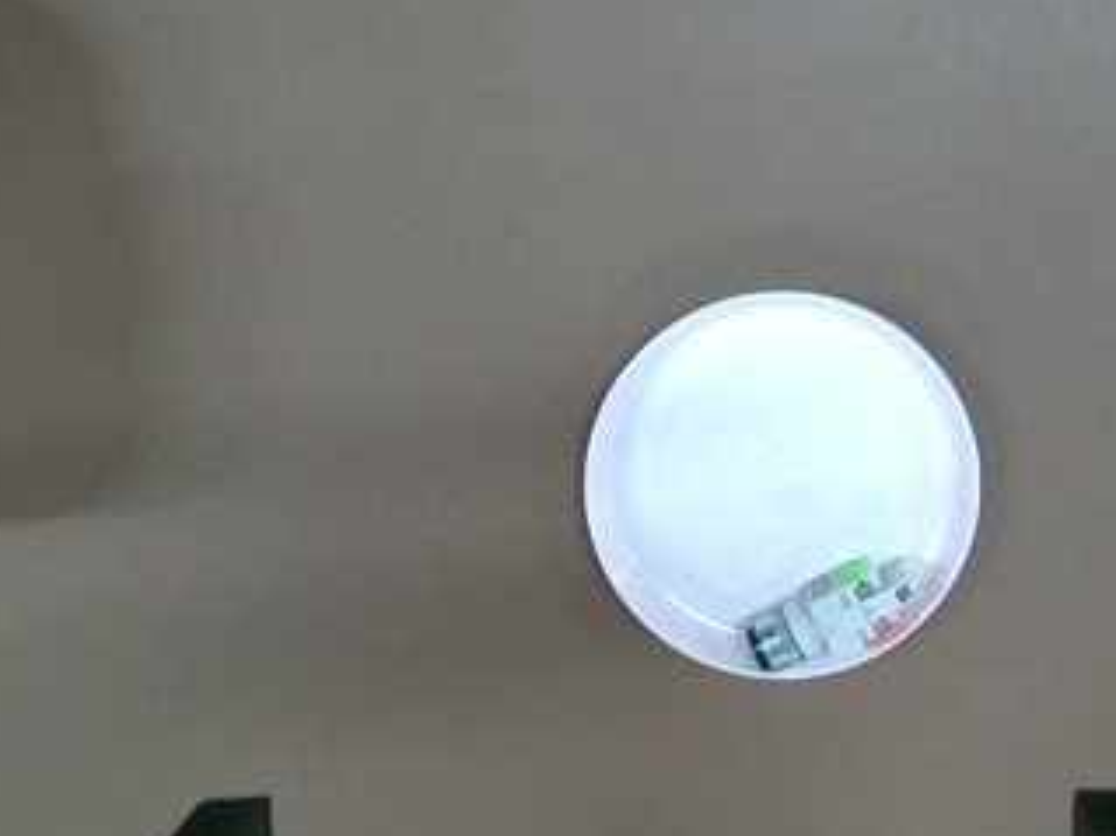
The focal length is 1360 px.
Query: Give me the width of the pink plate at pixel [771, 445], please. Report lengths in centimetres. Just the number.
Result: 18.3
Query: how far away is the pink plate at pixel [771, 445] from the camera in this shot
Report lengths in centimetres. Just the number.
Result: 64.6
